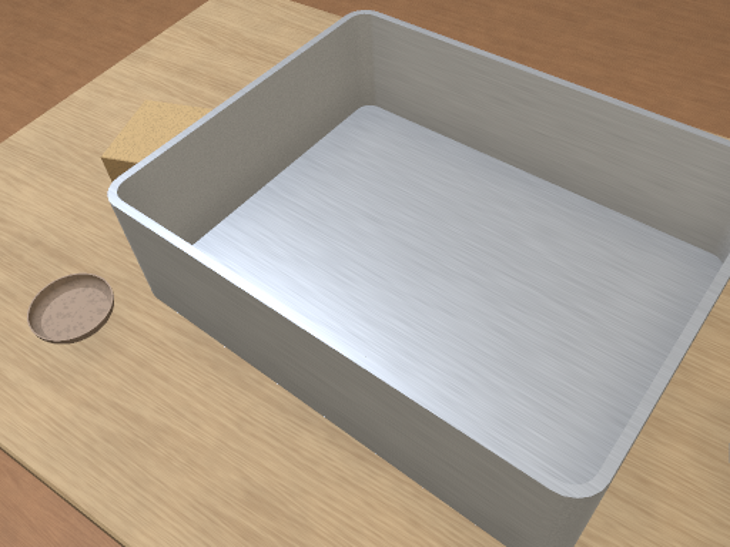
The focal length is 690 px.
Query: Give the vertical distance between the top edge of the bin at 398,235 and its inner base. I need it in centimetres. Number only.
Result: 10
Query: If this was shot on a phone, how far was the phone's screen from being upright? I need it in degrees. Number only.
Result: 50
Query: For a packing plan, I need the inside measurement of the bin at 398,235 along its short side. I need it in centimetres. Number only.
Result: 28
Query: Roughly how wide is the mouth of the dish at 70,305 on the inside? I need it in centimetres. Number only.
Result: 6
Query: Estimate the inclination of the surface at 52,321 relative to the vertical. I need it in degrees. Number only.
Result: 90
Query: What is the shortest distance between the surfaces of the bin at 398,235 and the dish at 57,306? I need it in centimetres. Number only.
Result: 3
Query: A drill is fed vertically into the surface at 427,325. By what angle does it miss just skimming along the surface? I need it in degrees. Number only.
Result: 90
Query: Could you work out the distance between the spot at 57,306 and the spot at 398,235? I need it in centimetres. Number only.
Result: 28
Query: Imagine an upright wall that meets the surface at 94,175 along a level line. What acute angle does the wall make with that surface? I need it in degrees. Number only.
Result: 90
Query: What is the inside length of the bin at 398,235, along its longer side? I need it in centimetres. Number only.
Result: 36
